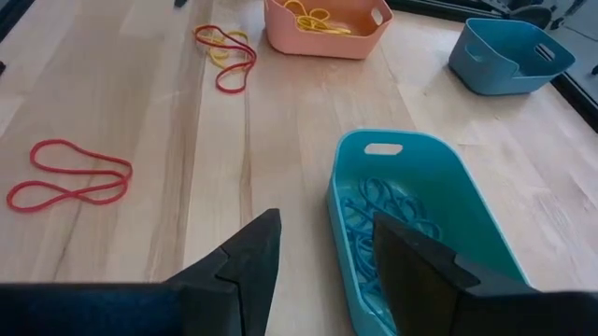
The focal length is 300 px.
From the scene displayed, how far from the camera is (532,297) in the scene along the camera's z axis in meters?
0.043

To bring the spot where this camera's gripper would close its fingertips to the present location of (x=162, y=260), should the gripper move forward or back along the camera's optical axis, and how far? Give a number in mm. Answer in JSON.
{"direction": "forward", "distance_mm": 92}

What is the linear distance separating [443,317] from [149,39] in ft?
1.233

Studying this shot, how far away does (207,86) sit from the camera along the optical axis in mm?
309

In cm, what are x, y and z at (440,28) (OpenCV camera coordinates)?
(24.7, -24.9, 52.4)

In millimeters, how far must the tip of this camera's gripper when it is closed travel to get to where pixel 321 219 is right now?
139

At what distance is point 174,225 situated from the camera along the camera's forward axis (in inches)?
8.54

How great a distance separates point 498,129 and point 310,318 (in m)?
0.339

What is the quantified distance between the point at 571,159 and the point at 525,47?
0.644ft

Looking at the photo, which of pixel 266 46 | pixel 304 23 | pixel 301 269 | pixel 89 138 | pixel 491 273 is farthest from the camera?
pixel 304 23

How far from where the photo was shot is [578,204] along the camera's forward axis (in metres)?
0.329

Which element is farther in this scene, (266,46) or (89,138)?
(266,46)

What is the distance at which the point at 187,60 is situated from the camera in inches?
12.82

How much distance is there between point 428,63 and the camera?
1.437ft

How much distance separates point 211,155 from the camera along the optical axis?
26.0 centimetres

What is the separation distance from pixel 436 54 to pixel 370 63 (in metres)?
0.133

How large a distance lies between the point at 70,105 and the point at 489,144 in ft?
1.422

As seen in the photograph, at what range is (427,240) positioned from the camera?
0.081m

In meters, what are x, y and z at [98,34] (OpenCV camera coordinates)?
(-0.213, -0.146, 0.319)

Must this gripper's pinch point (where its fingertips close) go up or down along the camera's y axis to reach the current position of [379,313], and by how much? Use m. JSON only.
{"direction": "down", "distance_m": 0.080}

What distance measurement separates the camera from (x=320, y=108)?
1.072ft

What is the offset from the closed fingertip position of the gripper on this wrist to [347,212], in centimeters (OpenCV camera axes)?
(2.9, 1.5, 13.9)

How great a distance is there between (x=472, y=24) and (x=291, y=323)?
45.5 centimetres

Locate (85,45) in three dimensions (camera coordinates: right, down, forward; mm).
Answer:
(-217, -128, 304)

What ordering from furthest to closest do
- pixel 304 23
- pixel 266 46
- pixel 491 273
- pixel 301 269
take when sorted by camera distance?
pixel 304 23, pixel 266 46, pixel 301 269, pixel 491 273

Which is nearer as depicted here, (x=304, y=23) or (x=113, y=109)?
(x=113, y=109)

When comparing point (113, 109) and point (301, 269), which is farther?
point (113, 109)
